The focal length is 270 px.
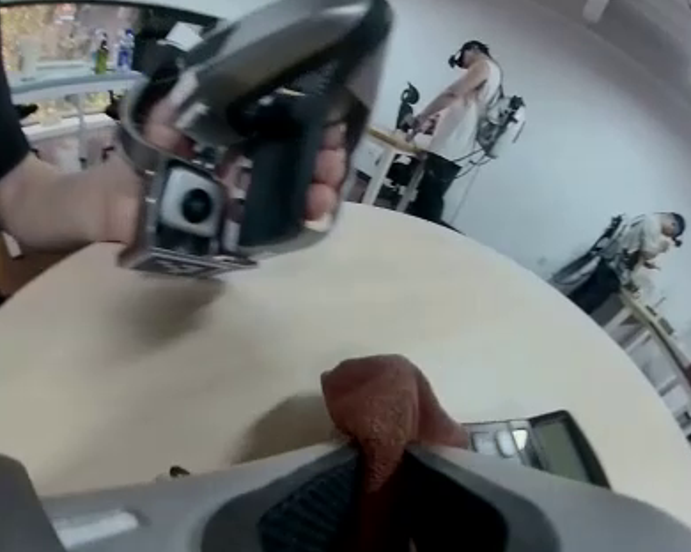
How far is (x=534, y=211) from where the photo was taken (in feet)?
7.774

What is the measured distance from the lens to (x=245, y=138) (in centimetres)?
14.3

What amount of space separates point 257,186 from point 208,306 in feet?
0.303

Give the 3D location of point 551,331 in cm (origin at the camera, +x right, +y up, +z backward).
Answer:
(29.8, -7.5, -31.3)

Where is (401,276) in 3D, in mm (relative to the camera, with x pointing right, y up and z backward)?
(60, 0, -285)

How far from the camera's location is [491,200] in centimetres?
260.9

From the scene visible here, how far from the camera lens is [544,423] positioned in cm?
13.1

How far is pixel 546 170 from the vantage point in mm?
2181

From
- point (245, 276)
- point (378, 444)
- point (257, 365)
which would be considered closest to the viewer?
point (378, 444)

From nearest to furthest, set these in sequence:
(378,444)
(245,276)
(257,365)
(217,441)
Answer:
1. (378,444)
2. (217,441)
3. (257,365)
4. (245,276)

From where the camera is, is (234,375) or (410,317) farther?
(410,317)

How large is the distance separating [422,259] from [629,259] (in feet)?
8.251

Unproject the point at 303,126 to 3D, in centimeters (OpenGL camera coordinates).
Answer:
(-2.0, 6.9, -11.8)

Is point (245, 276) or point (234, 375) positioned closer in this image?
point (234, 375)

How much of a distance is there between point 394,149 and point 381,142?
0.089 metres

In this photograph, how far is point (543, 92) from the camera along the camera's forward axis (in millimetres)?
1956

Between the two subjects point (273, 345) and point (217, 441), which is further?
point (273, 345)

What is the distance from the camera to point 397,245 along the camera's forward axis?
0.345 m

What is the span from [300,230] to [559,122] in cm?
312.9

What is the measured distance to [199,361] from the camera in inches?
5.71

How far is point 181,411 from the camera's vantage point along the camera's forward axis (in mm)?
120

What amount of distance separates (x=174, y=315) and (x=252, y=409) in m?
0.084

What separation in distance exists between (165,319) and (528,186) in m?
3.093
